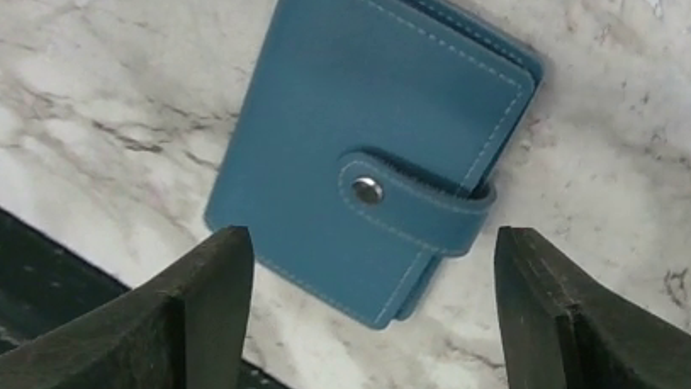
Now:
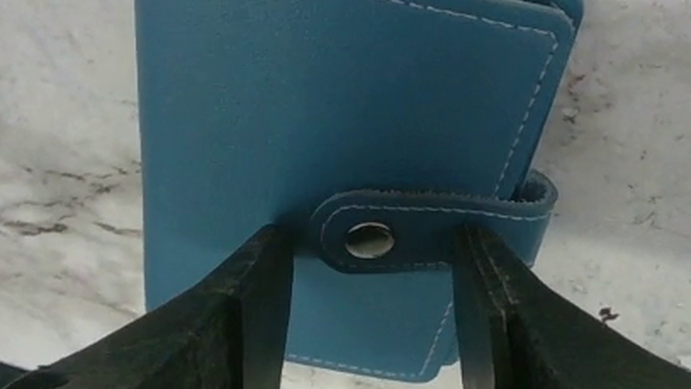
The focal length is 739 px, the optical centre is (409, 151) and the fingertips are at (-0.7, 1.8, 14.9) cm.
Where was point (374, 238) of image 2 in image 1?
[370, 191]
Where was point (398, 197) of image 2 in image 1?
[402, 169]
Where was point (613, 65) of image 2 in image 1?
[559, 117]
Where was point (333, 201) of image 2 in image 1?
[350, 156]
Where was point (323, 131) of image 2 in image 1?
[366, 112]
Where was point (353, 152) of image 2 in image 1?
[381, 130]
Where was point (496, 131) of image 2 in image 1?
[470, 142]
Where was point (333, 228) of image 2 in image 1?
[346, 175]
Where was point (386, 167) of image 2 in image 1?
[399, 146]
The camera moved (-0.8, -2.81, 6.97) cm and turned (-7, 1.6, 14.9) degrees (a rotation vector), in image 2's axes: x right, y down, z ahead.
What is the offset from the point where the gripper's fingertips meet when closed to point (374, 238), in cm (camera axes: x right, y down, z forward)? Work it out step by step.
Match in image 1: (370, 191)
Lens distortion: small
Without the rotation = (370, 191) rotated by (7, -1.6, -14.9) degrees = (349, 113)
Disparity in y = 113 - 238 = -125 px
Pixels from centre = 113 - 151 = -38 px
Depth = (focal length * move down - pixels from centre * move ahead) / disparity = (739 * (-2.81) - (-38) * 6.97) / (-125) = (-2076.59 - (-264.86)) / (-125) = -1811.73 / (-125) = 14.5 cm
Right of the camera = (x - centre x) * depth / focal length = (374 - 409) * 14.5 / 739 = -0.7 cm
Down from the camera = (y - centre y) * depth / focal length = (238 - 151) * 14.5 / 739 = 1.7 cm
Offset = (right, down, depth) - fingertips = (-0.7, 1.7, 14.5) - (-0.7, 1.8, 14.9) = (0.0, -0.1, -0.4) cm
Would the fingertips close on that exact spot? yes
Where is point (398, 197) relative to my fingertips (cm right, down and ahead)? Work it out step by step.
Match in image 1: (402, 169)
Lens distortion: small
Without the rotation = (402, 169) rotated by (7, -1.6, -14.9) degrees = (375, 83)
Disparity in y = 83 - 197 = -114 px
Pixels from centre = 83 - 151 = -68 px
Depth = (focal length * move down - pixels from centre * move ahead) / disparity = (739 * (-2.81) - (-68) * 6.97) / (-114) = (-2076.59 - (-473.96)) / (-114) = -1602.63 / (-114) = 14.1 cm
Right of the camera = (x - centre x) * depth / focal length = (398 - 409) * 14.1 / 739 = -0.2 cm
Down from the camera = (y - centre y) * depth / focal length = (197 - 151) * 14.1 / 739 = 0.9 cm
Offset = (right, down, depth) - fingertips = (-0.2, 0.9, 14.1) - (-0.7, 1.8, 14.9) = (0.5, -0.9, -0.8) cm
Would the fingertips close on that exact spot? maybe
